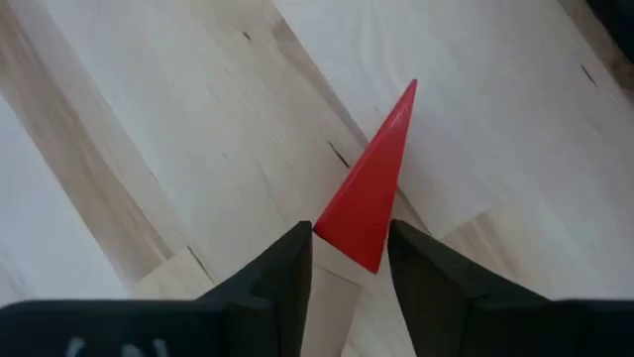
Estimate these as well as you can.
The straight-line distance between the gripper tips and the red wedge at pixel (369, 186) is 2.1 cm.
